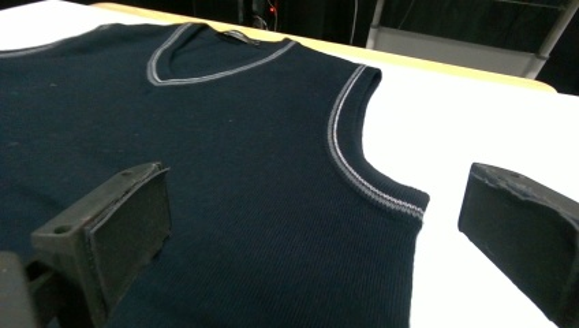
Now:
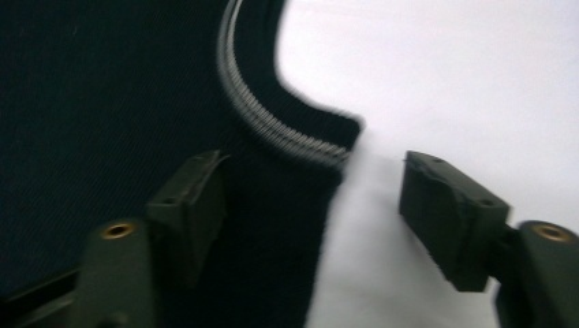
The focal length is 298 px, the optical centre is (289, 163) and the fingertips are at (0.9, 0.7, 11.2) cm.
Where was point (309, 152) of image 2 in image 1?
[401, 207]
